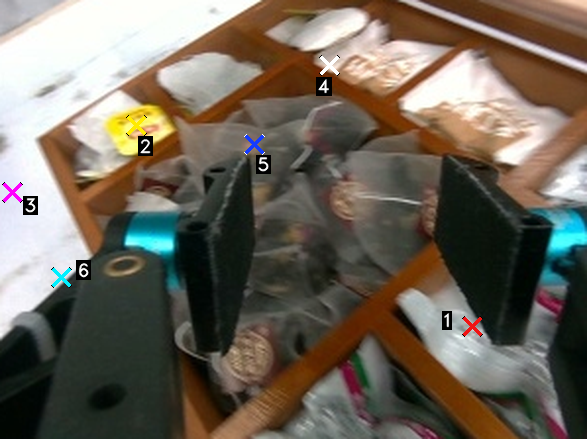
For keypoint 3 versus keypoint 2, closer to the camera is keypoint 2.
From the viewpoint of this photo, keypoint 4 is 213 mm away.
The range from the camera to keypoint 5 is 186 mm.
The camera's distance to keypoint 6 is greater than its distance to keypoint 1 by 114 mm.
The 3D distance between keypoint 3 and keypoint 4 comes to 230 mm.
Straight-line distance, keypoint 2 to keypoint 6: 95 mm.
